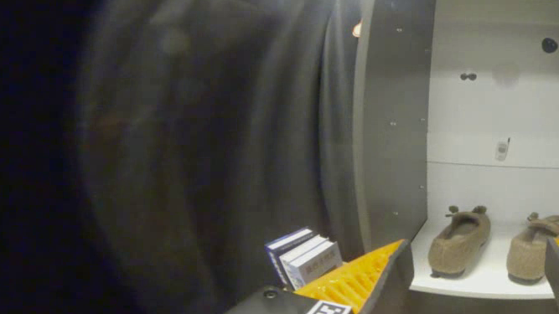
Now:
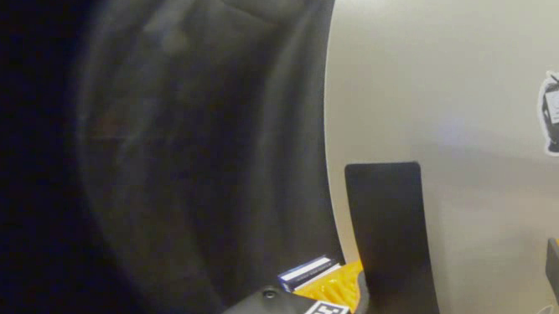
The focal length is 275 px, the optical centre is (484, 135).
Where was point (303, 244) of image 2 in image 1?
[288, 218]
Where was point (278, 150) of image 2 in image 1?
[270, 130]
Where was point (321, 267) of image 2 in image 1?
[303, 238]
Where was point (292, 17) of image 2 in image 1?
[288, 4]
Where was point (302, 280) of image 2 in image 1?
[287, 250]
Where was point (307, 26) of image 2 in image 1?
[302, 13]
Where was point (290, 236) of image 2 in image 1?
[277, 211]
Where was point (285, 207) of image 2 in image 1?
[274, 183]
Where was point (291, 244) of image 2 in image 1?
[276, 218]
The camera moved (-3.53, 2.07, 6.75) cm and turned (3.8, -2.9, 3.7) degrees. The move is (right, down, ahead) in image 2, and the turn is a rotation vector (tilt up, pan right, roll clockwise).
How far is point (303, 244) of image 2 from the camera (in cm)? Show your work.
Same point in image 1: (288, 218)
Lens distortion: too large to triangulate
Depth by eye: about 69.0 cm
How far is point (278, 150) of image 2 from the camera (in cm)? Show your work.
Same point in image 1: (270, 130)
Lens distortion: too large to triangulate
Depth by eye: about 66.2 cm
